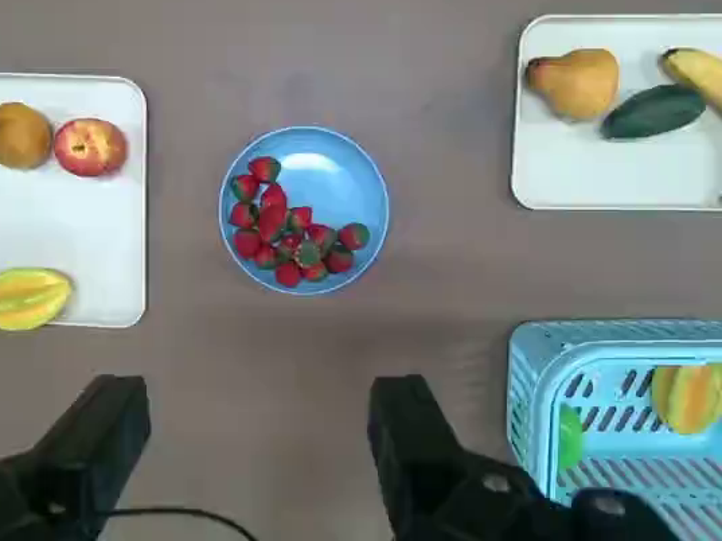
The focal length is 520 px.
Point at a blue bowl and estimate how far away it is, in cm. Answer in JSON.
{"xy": [328, 174], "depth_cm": 62.0}
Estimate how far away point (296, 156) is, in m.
0.619
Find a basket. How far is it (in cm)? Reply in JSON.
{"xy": [612, 351], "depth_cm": 45.5}
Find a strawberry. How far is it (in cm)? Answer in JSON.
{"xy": [262, 167], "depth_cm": 59.8}
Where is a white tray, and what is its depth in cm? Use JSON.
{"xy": [45, 217], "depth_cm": 64.6}
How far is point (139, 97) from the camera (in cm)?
62.0
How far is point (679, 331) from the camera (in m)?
0.586
